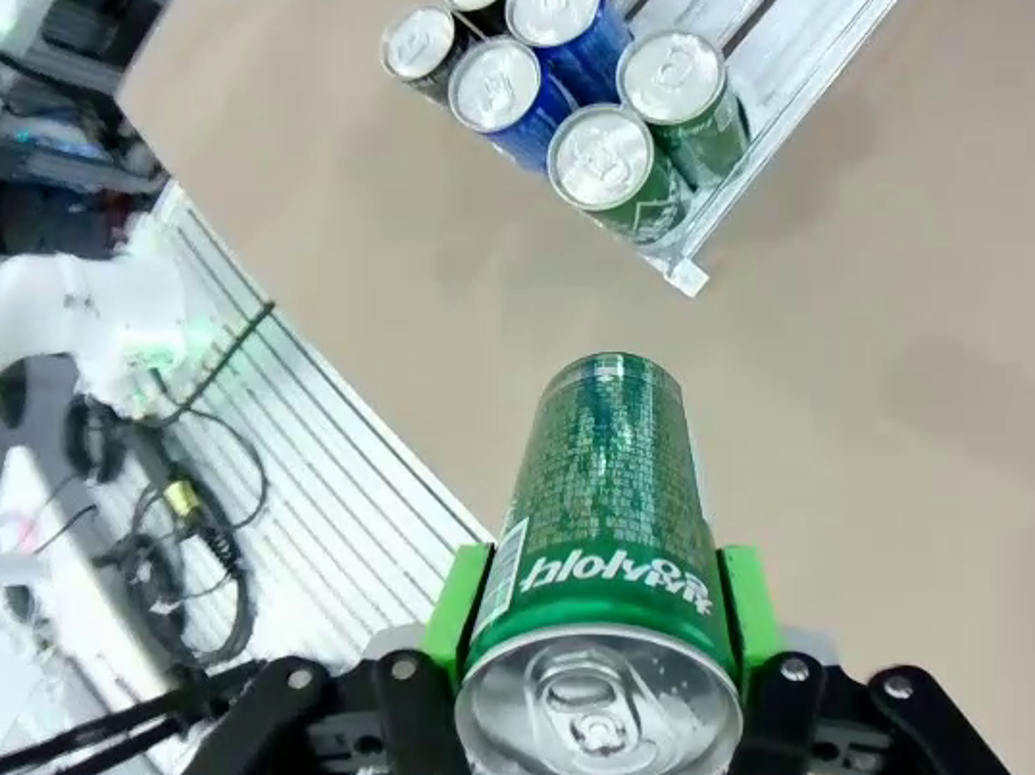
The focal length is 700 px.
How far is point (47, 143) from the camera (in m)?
1.442
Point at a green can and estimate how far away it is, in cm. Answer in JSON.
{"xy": [608, 170], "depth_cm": 31.6}
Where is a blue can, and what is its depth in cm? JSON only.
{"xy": [506, 95], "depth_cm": 32.9}
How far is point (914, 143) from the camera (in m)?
0.397
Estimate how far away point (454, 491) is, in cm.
50.3
